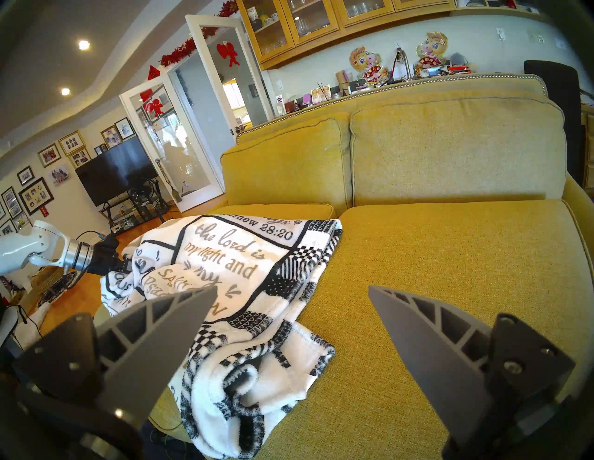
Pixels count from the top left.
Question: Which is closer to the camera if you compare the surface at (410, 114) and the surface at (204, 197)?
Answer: the surface at (410, 114)

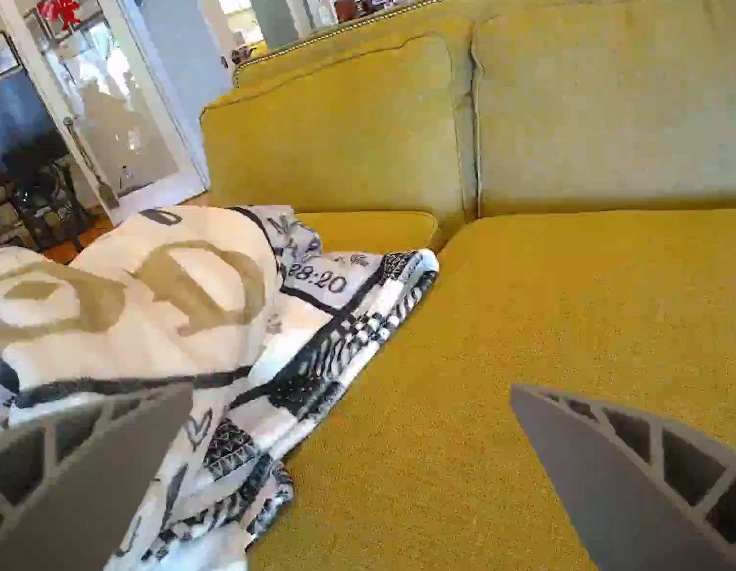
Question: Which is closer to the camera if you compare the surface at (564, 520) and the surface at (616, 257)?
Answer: the surface at (564, 520)

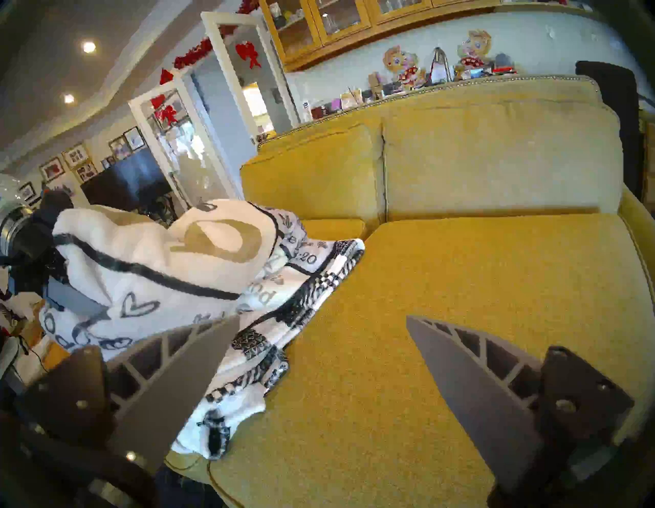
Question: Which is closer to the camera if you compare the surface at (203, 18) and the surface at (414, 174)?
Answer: the surface at (414, 174)

